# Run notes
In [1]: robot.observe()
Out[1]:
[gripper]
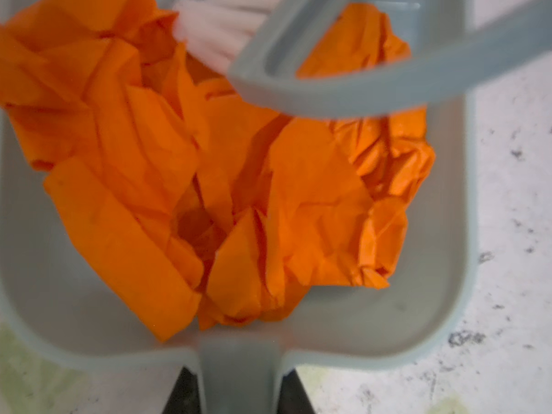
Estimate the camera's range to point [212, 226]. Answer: 0.083 meters.
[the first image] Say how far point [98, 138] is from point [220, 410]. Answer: 0.066 meters.
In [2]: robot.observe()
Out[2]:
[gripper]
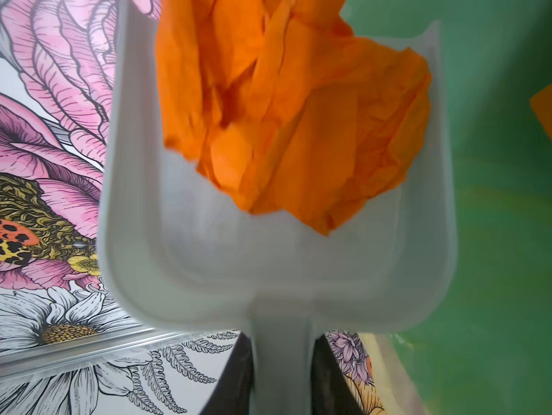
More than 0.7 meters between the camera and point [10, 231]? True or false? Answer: False.
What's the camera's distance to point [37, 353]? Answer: 0.496 meters.
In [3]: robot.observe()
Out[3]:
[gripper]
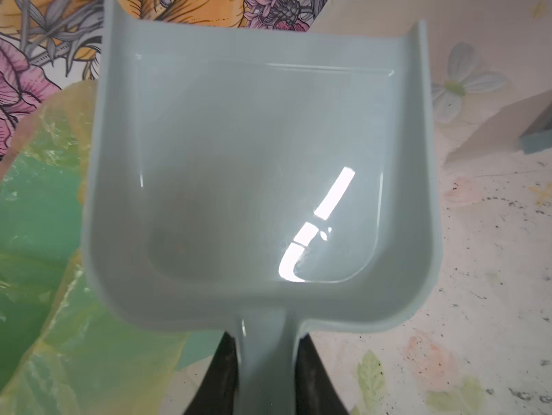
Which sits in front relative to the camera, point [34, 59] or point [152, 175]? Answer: Point [152, 175].
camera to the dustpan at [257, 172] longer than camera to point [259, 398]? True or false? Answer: True.
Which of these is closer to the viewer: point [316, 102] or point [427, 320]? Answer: Point [316, 102].
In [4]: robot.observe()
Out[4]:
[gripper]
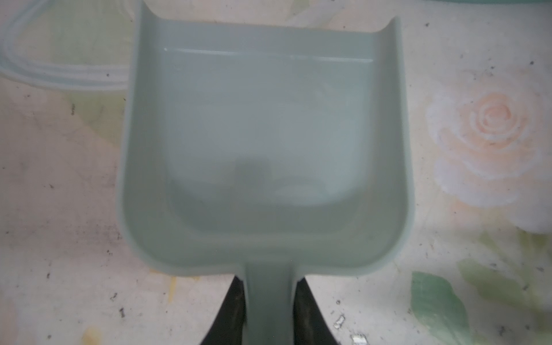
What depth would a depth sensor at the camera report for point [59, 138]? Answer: 0.139 meters.
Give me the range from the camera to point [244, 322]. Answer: 0.075 meters.
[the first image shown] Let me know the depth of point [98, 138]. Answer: 0.066 meters.
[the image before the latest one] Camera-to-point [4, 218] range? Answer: 0.233 meters.
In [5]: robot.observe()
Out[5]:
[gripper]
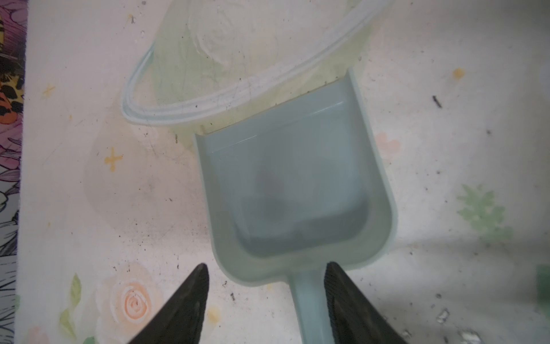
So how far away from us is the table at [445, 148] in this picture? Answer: 0.123 meters.
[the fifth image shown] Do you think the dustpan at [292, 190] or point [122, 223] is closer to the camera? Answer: The dustpan at [292, 190].
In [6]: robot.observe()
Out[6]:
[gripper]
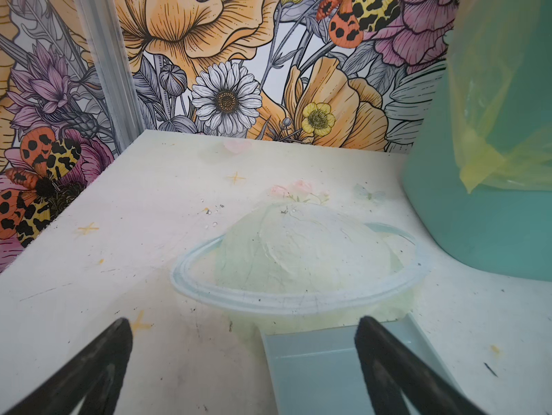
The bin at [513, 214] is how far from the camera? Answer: 0.229 meters.
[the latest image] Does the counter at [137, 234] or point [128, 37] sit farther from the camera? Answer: Point [128, 37].
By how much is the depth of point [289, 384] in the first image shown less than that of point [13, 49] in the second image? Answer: 0.095 meters.
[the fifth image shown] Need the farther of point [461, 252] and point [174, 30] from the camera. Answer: Point [174, 30].
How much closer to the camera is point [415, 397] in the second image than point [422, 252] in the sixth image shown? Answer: 0.174 meters.
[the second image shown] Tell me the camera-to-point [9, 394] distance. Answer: 0.477 meters.
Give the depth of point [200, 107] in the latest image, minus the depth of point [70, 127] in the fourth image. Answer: 0.281 meters.
